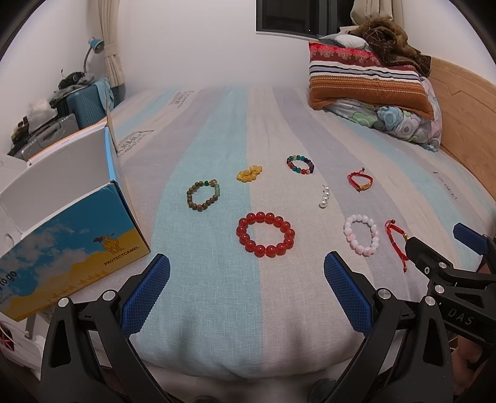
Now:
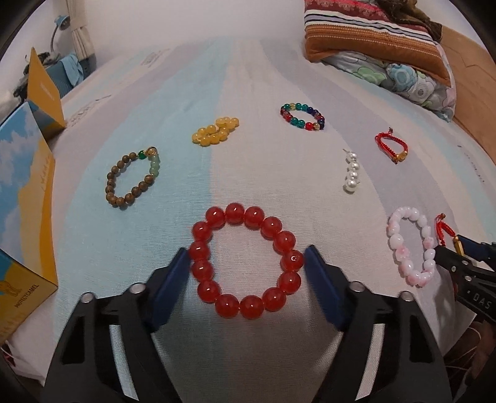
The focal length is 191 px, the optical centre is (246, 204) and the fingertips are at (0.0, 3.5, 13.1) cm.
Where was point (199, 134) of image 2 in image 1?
[240, 175]
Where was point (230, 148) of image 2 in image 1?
[258, 183]
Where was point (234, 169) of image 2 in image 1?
[261, 195]
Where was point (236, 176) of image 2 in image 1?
[263, 199]
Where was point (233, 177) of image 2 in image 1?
[261, 199]
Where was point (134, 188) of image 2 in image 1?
[207, 201]
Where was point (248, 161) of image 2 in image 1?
[268, 192]
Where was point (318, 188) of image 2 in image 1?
[304, 205]
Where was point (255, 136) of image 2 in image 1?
[272, 178]
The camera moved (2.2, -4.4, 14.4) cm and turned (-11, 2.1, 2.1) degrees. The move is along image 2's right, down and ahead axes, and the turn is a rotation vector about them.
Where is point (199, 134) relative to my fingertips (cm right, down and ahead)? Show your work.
Match in image 1: (240, 175)
Lens distortion: too large to triangulate
Depth ≈ 18.0 cm
Right of the camera ≈ -4.8 cm
Down from the camera ≈ -7.0 cm
From the fingertips = (right, down, depth) - fingertips = (-4.8, -7.0, 18.0) - (0.0, 3.5, 13.1) = (-4.8, -10.5, 4.9) cm
Would the fingertips close on that exact spot? no
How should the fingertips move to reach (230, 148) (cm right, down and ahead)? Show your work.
Match in image 1: (258, 183)
Lens distortion: small
Without the rotation = (258, 183) rotated by (11, -2.1, -2.1) degrees = (250, 144)
Shift in x = 250 - 230 = 20 px
Pixels from centre = 250 - 246 = 4 px
Depth = (focal length · move right - pixels from centre · move ahead) / shift = (191 · 2.2 - 4 · 14.4) / 20 = (420.2 - 57.6) / 20 = 362.6 / 20 = 18.1 cm
Right of the camera ≈ -1.6 cm
Down from the camera ≈ -5.5 cm
From the fingertips = (right, down, depth) - fingertips = (-1.6, -5.5, 18.1) - (0.0, 3.5, 13.1) = (-1.6, -9.0, 5.0) cm
Would the fingertips close on that exact spot? no
